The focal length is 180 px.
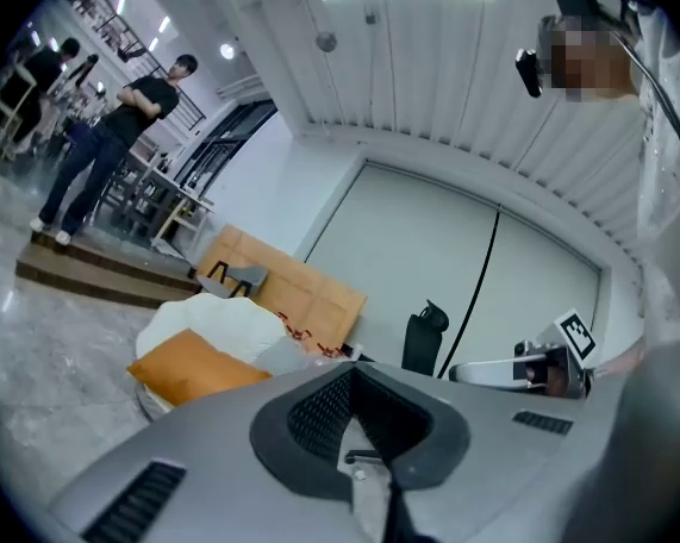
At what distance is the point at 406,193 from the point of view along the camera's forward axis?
6.080ft

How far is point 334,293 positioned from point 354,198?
1182 millimetres

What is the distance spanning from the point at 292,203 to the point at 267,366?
5.563ft

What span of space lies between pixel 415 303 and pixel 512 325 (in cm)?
97.9

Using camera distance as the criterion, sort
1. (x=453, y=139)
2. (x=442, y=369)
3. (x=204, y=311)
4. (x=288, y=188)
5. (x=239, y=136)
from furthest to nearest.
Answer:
(x=239, y=136) → (x=288, y=188) → (x=453, y=139) → (x=442, y=369) → (x=204, y=311)

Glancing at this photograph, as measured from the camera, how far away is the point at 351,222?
194.0cm

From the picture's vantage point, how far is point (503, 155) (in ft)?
4.086

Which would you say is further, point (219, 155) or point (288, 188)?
point (219, 155)

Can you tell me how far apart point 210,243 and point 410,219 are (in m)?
2.380

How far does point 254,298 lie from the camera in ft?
5.542

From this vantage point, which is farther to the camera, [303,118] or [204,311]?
[303,118]

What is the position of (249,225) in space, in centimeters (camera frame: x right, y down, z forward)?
(-110.1, -55.8, 205.2)

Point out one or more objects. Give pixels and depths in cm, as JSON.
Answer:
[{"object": "orange cushion", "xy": [197, 369], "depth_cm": 53.2}]

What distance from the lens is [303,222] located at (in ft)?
6.085

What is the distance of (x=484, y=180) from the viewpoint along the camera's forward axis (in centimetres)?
141.1

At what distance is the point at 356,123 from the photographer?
6.398 feet

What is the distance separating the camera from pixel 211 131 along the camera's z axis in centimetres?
421.9

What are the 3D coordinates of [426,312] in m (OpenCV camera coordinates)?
(0.567, 0.269, 1.083)
